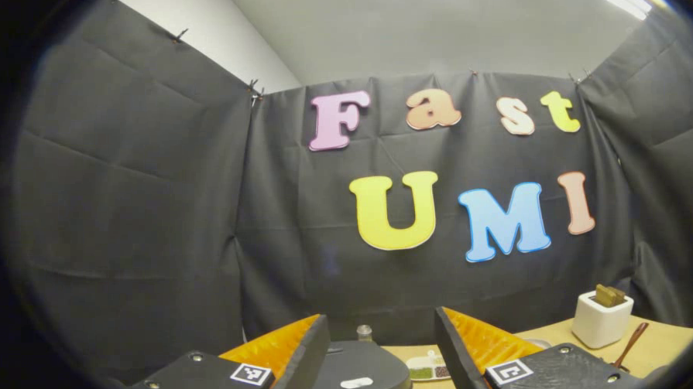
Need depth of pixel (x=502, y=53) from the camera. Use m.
1.936 metres.

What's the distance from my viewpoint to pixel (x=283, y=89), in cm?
271.5 centimetres.

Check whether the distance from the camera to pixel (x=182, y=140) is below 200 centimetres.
Yes.

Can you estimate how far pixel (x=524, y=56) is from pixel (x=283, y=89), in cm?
292.5 centimetres.

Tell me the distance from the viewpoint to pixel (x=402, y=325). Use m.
0.807 metres.

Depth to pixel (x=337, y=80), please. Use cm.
305.2 centimetres.

